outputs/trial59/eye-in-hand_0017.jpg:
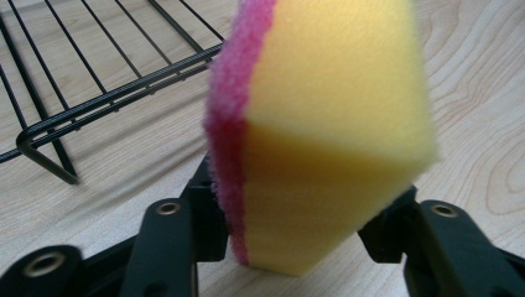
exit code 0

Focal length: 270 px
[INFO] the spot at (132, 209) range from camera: 0.134 m
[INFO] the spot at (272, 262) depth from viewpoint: 0.101 m
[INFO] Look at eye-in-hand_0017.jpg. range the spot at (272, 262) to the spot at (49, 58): 0.203 m
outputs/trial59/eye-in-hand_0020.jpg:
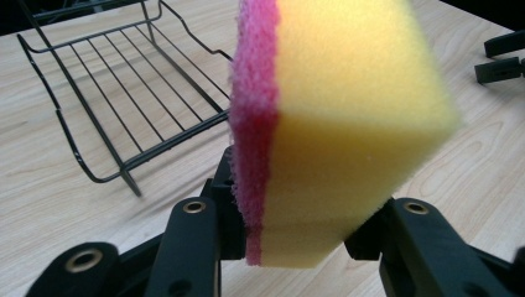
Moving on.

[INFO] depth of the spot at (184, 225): 0.065 m
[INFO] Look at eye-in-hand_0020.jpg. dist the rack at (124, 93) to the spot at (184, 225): 0.270 m
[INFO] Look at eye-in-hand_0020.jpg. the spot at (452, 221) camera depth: 0.218 m
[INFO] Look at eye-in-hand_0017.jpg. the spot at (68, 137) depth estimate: 0.153 m
